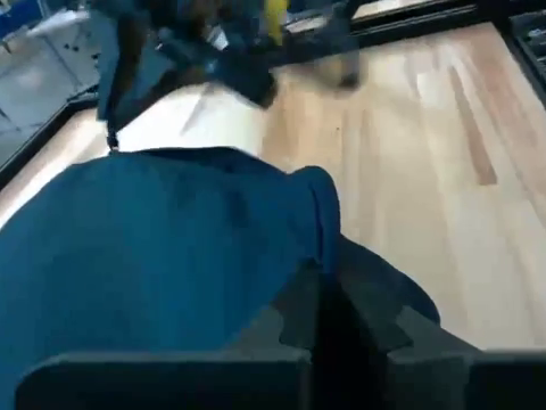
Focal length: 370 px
estimated 3D distance, the surface at (357, 235) to the surface at (375, 140):
13.5 centimeters
range the surface at (63, 162) to the surface at (543, 341):
64.0 centimeters
camera-to-surface at (543, 341) distance:
21.2 centimeters
the surface at (357, 235) camera range:
31.3 centimeters
the surface at (315, 130) → the surface at (117, 90) length:
24.6 centimeters
estimated depth of the surface at (117, 90):
26.2 centimeters
